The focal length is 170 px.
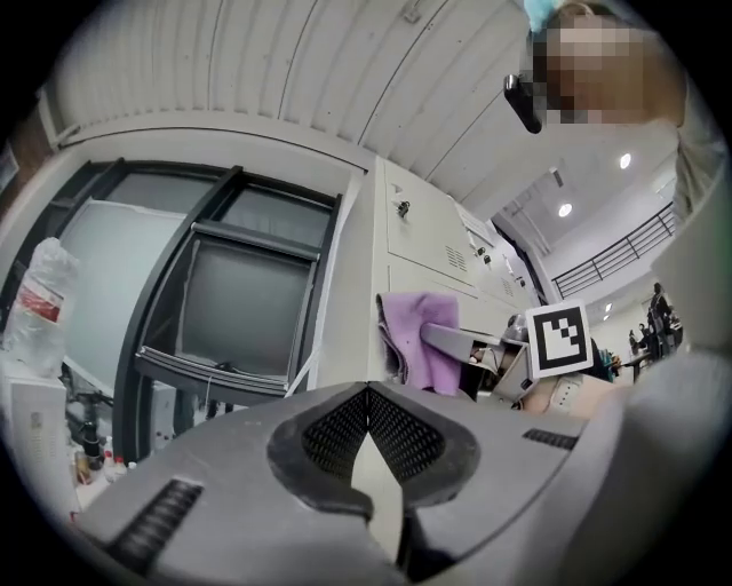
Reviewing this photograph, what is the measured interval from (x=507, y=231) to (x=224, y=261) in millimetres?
5832

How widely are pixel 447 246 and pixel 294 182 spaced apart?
4.791ft

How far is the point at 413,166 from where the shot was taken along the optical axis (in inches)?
55.50

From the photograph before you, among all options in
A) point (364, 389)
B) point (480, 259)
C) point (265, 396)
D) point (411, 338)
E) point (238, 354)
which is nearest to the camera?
point (364, 389)

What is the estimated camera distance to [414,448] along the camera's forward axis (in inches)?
2.55

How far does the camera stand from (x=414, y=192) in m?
0.484

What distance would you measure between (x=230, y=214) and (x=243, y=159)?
0.494m

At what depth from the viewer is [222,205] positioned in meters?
1.042

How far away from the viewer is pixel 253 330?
85.8 cm

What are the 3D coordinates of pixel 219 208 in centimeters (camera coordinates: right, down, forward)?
(-113.2, -64.9, 101.1)

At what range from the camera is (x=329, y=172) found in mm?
1217

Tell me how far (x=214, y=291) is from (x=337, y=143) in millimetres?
1469

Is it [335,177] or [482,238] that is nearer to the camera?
[482,238]

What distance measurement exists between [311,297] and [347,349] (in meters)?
0.726

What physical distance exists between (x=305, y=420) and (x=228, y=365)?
107.2cm

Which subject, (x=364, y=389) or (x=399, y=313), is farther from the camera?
(x=399, y=313)

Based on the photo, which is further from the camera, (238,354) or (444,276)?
(238,354)

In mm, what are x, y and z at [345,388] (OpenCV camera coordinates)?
(-12, 58, 96)

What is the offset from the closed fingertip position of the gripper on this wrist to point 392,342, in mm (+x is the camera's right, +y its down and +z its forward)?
(27, 12, 109)

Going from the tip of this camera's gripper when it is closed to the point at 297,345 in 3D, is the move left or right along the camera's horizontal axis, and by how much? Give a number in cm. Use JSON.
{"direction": "left", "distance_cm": 36.6}

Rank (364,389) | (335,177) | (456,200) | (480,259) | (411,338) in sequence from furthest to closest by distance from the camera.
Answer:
(456,200) > (335,177) > (480,259) > (411,338) > (364,389)

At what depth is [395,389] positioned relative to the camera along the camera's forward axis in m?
0.095

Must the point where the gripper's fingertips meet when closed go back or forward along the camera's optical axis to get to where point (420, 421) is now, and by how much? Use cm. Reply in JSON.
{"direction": "back", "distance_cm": 4.5}

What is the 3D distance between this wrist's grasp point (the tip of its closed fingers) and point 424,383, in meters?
0.135

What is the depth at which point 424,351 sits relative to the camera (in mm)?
220

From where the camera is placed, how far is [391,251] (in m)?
0.318

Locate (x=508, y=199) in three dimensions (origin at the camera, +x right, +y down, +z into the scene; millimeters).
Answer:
(1394, -919, 1290)
